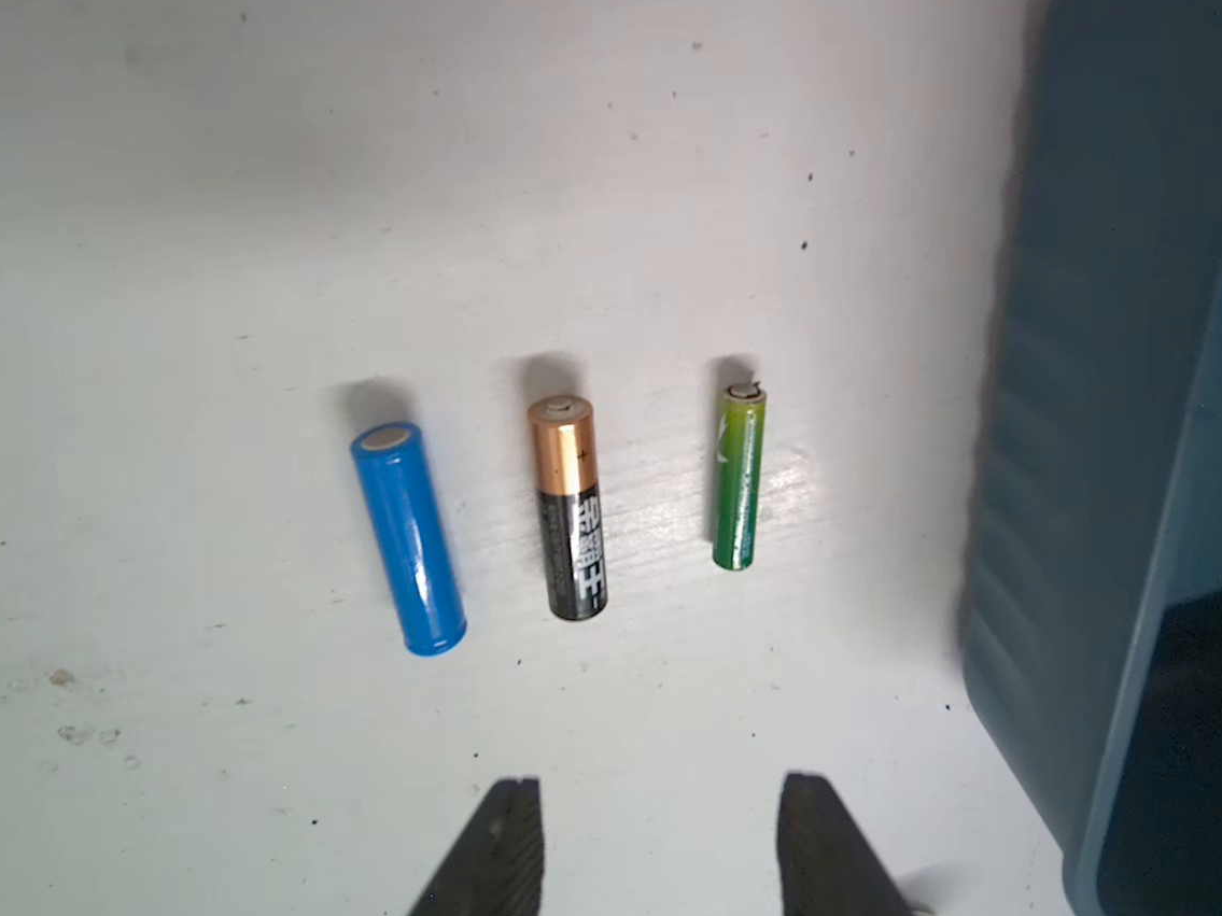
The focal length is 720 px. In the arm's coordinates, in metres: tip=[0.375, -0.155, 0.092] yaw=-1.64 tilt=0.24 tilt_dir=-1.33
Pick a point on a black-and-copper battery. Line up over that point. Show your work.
Black-and-copper battery: at (572, 509)
Going straight down, the gripper lands at: (598, 527)
Offset right in the picture ≈ -0.005 m
Offset up in the picture ≈ 0.005 m
Picture right, in the arm's axes = (cos(yaw), sin(yaw)) = (cos(-1.64), sin(-1.64)) = (-0.069, -0.998)
Picture up, in the arm's axes = (-sin(yaw), cos(yaw)) = (0.998, -0.069)
Move = offset right · picture right + offset up · picture up = -0.005 · (-0.069, -0.998) + 0.005 · (0.998, -0.069) = (0.005, 0.005) m
Target = tip + move = (0.375, -0.155) + (0.005, 0.005) = (0.380, -0.150) m
Length of the move = √(0.005² + 0.005²) = 0.007 m
Lined up to begin with (within 0.02 m)? 0.007 < 0.02, so yes
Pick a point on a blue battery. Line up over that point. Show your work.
Blue battery: at (407, 536)
Going straight down, the gripper lands at: (598, 527)
Offset right in the picture ≈ -0.039 m
Offset up in the picture ≈ 0.003 m
Picture right, in the arm's axes = (cos(yaw), sin(yaw)) = (cos(-1.64), sin(-1.64)) = (-0.069, -0.998)
Picture up, in the arm's axes = (-sin(yaw), cos(yaw)) = (0.998, -0.069)
Move = offset right · picture right + offset up · picture up = -0.039 · (-0.069, -0.998) + 0.003 · (0.998, -0.069) = (0.006, 0.039) m
Target = tip + move = (0.375, -0.155) + (0.006, 0.039) = (0.381, -0.116) m
Length of the move = √(0.006² + 0.039²) = 0.039 m
Lined up to begin with (within 0.02 m)? 0.039 ≥ 0.02, so no
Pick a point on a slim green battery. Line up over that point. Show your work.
Slim green battery: at (735, 482)
Going straight down, the gripper lands at: (598, 527)
Offset right in the picture ≈ 0.032 m
Offset up in the picture ≈ 0.004 m
Picture right, in the arm's axes = (cos(yaw), sin(yaw)) = (cos(-1.64), sin(-1.64)) = (-0.069, -0.998)
Picture up, in the arm's axes = (-sin(yaw), cos(yaw)) = (0.998, -0.069)
Move = offset right · picture right + offset up · picture up = 0.032 · (-0.069, -0.998) + 0.004 · (0.998, -0.069) = (0.002, -0.032) m
Target = tip + move = (0.375, -0.155) + (0.002, -0.032) = (0.377, -0.187) m
Length of the move = √(0.002² + (-0.032)²) = 0.032 m
Lined up to begin with (within 0.02 m)? 0.032 ≥ 0.02, so no
